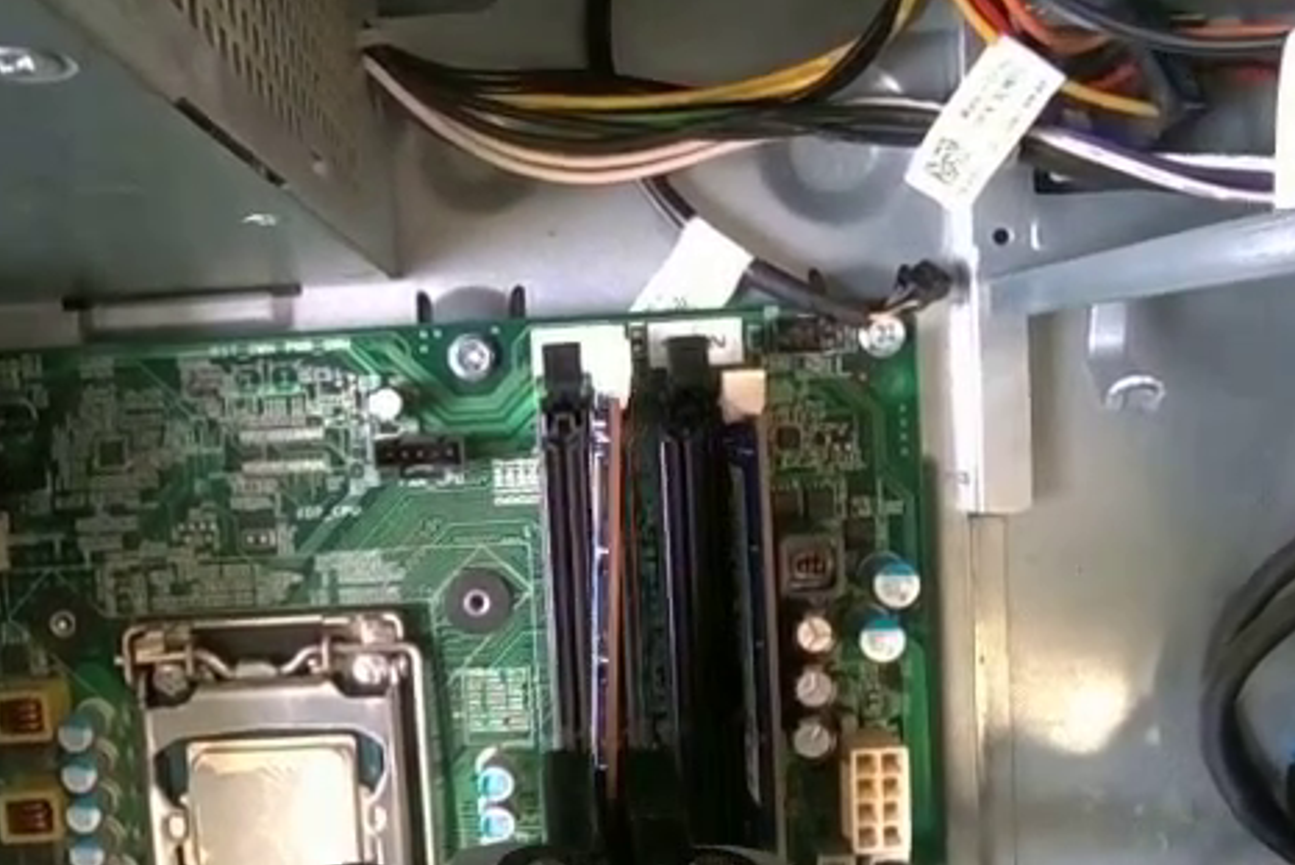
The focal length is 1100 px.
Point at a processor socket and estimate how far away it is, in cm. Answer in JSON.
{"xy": [282, 721], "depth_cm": 19.4}
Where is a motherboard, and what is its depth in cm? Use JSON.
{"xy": [34, 657], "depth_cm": 19.8}
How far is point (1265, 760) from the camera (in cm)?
21.2
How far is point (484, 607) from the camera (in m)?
0.196
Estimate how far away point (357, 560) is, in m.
0.196
